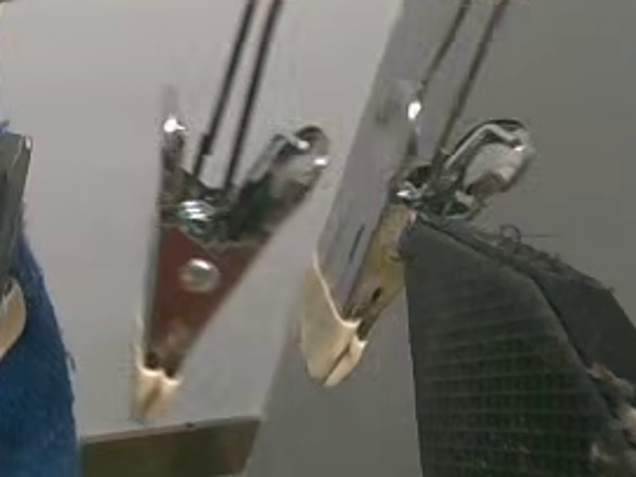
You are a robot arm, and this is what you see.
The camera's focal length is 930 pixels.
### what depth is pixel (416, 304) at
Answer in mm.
105 millimetres

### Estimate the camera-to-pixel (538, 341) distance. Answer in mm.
82 millimetres

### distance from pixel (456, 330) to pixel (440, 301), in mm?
5 millimetres

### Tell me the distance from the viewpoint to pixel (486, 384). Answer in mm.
87 millimetres

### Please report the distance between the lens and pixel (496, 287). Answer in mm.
90 millimetres

